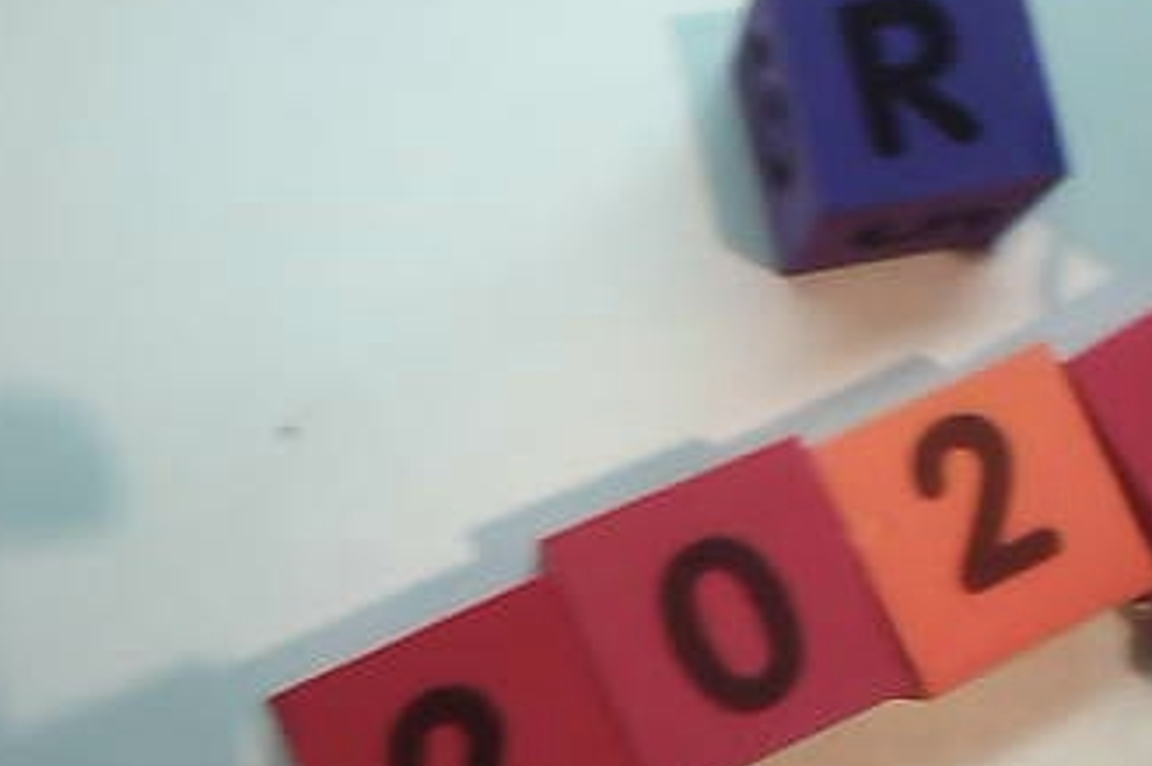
With the camera held level facing south, which way from centre lies the purple block seen at (884, 68), west or east?
=> West
If I poke the orange block seen at (985, 512) on its left side, will it slide toward the centre of the photo?
=> No
Measured horizontally, which side edge of the photo is a shorter distance from the orange block seen at (985, 512): right or left?
=> Right
If the picture were flipped upside down, would the purple block seen at (884, 68) be below the orange block seen at (985, 512)?
=> Yes
